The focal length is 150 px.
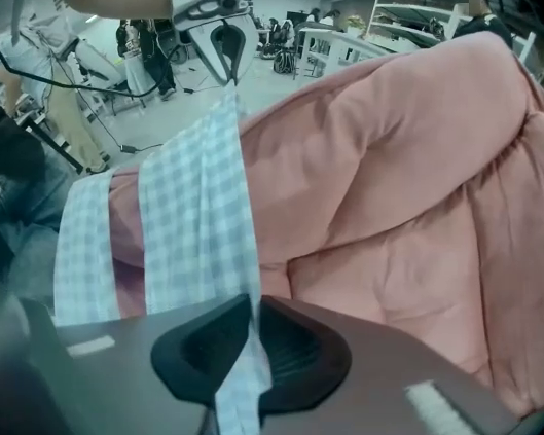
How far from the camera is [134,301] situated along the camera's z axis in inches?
7.76

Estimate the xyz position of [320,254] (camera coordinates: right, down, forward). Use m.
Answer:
(0.077, 0.058, 0.237)

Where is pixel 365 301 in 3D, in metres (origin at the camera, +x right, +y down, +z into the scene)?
(0.135, 0.119, 0.189)

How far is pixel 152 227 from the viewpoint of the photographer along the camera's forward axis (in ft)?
0.42

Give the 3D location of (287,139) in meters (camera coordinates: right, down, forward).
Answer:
(0.016, -0.075, 0.140)

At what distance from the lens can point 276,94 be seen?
163.1 centimetres

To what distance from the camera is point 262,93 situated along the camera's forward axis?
1620mm

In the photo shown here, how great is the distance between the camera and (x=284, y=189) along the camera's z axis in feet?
0.50

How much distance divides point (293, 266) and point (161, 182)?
232 mm

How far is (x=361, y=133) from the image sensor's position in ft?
0.41

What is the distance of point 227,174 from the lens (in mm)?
125

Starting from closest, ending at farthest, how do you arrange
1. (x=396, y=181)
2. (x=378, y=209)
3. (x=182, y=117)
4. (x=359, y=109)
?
(x=359, y=109)
(x=396, y=181)
(x=378, y=209)
(x=182, y=117)

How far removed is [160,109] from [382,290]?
2.26 m

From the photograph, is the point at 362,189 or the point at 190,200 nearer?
the point at 190,200

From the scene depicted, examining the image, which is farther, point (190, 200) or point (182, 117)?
point (182, 117)

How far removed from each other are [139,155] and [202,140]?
1332 millimetres

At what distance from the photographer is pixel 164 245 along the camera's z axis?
126mm

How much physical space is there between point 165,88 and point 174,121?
81.1cm

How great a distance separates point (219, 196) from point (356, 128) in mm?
140

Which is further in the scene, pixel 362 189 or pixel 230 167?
pixel 362 189

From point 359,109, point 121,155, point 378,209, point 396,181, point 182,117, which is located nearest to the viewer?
point 359,109

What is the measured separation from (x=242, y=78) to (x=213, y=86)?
558 mm

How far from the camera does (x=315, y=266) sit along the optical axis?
0.784 ft
